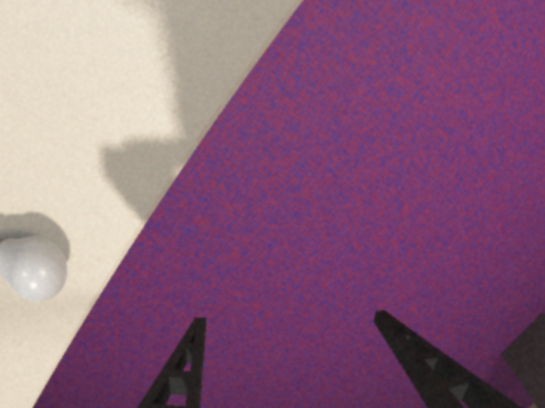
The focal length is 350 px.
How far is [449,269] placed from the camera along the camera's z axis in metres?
1.169

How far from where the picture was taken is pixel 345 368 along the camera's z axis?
134.5cm

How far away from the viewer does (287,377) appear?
51.64 inches

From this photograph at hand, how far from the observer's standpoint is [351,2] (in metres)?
0.711

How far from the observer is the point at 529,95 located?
2.956ft

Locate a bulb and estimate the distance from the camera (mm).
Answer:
[21, 263], 98 mm

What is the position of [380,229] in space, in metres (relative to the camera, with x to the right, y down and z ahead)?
(0.328, 0.080, 1.022)

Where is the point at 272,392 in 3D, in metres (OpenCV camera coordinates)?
(0.017, 0.810, 1.354)

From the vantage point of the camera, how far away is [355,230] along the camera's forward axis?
1008mm

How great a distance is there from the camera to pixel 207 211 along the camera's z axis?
904mm

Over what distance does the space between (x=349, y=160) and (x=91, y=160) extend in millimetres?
842

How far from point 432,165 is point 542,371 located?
1491 mm

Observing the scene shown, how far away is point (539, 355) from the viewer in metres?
1.416
